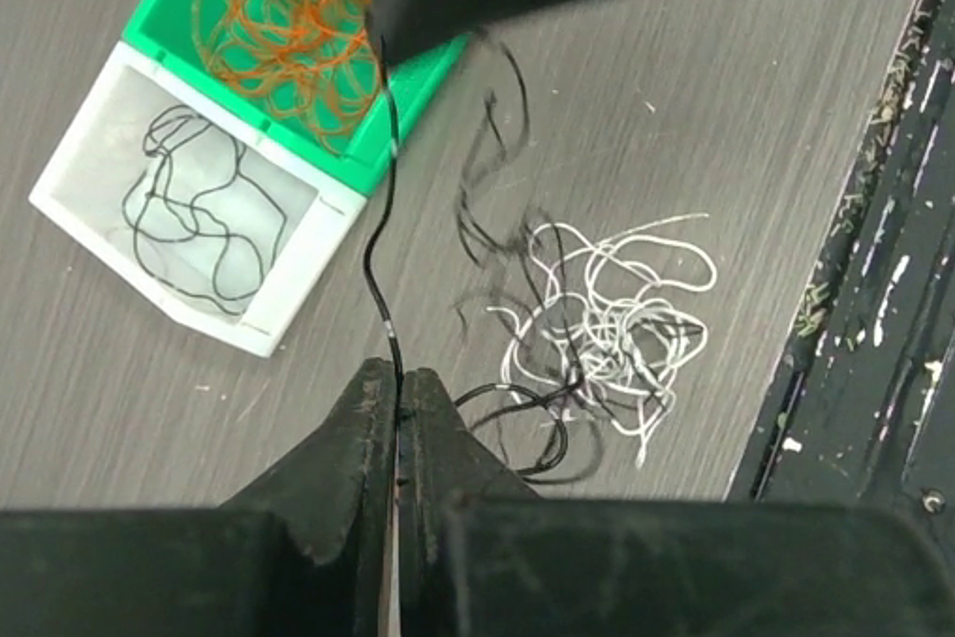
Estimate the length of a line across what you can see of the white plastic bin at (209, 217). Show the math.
Actual span: about 18.5 cm
Opposite edges: (70, 130), (312, 287)
Apparent span = sqrt((312 - 70)^2 + (287 - 130)^2) = 288 px
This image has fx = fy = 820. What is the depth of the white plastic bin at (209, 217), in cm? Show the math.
Distance from the camera = focal length * actual span / apparent span = 820 * 18.5 / 288 = 52.7 cm
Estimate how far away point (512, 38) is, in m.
0.511
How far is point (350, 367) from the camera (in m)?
0.527
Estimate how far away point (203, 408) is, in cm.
55.9
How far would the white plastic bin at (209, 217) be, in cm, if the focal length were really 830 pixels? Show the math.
Distance from the camera = focal length * actual span / apparent span = 830 * 18.5 / 288 = 53.3 cm
